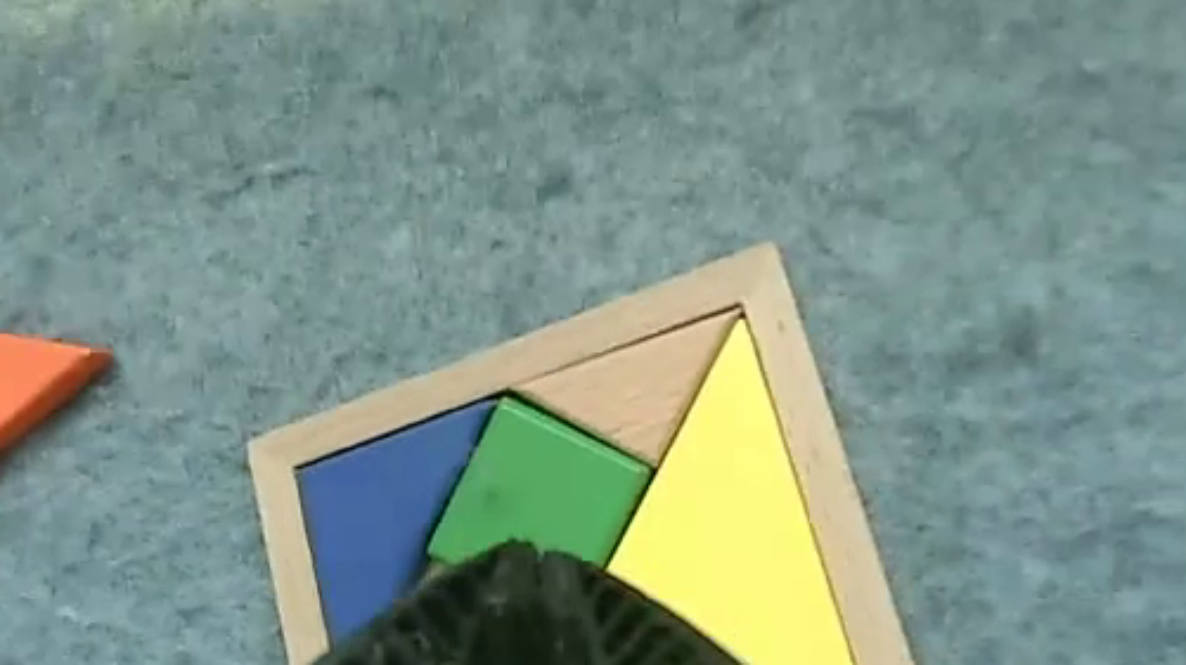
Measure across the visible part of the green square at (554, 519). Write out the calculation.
Real span ~ 3.5 cm
Endpoints: (460, 473), (613, 548)
Apparent span = sqrt((613 - 460)**2 + (548 - 473)**2) = 170 px
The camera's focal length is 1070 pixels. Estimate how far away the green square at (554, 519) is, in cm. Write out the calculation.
Distance from the camera = focal length * real span / apparent span = 1070 * 3.5 / 170 = 22.0 cm
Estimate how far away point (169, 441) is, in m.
0.248
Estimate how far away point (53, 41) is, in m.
0.278
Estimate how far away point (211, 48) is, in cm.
26.1
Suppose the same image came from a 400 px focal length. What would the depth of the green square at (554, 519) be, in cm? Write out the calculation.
Distance from the camera = focal length * real span / apparent span = 400 * 3.5 / 170 = 8.2 cm
